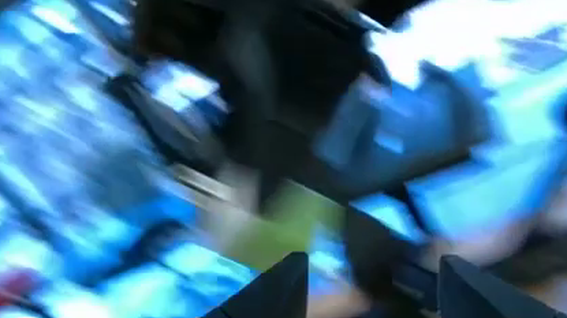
The point at [558, 244] appears at a camera distance of 55 centimetres.
Between the point at [511, 36] and the point at [129, 165], the object deeper in the scene is the point at [129, 165].
The z-distance from the camera to the point at [370, 3] is 19 centimetres.
Comparing how far the point at [536, 25] and the point at [340, 0] are from the camera, the nearer is the point at [340, 0].
The distance of the point at [536, 25] from the point at [167, 305] is about 296 centimetres.
